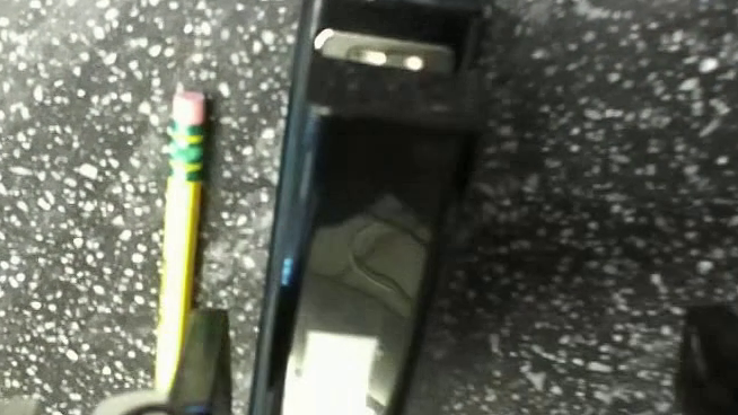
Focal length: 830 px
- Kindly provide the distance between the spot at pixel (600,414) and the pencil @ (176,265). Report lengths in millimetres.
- Measured in 3D, the distance from the spot at pixel (600,414) to the pencil @ (176,265) is 113 mm.
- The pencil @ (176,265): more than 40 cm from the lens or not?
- no
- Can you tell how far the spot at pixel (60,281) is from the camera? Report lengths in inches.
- Looking through the camera, the spot at pixel (60,281) is about 7.9 in away.
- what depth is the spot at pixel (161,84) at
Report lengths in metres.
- Looking through the camera, the spot at pixel (161,84) is about 0.178 m away.
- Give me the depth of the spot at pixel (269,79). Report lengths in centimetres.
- From the viewpoint of this photo, the spot at pixel (269,79) is 17.8 cm away.
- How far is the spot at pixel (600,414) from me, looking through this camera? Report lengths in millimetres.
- The spot at pixel (600,414) has a depth from the camera of 213 mm.
